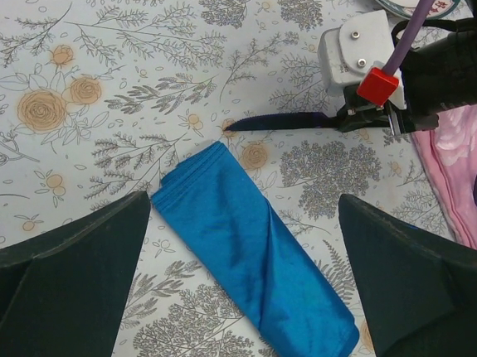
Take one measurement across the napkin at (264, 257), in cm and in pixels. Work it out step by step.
Actual size ~ 8.4 cm
Opposite edges: (225, 290), (292, 236)
Apparent size = sqrt((292 - 225)**2 + (290 - 236)**2) = 86 px
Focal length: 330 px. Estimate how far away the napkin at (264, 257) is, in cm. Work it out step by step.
Distance from the camera = focal length * actual size / apparent size = 330 * 8.4 / 86 = 32.2 cm
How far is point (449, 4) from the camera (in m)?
0.440
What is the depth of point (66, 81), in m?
0.301
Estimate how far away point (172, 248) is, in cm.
30.8
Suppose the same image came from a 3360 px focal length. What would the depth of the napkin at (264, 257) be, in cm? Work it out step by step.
Distance from the camera = focal length * actual size / apparent size = 3360 * 8.4 / 86 = 328.2 cm
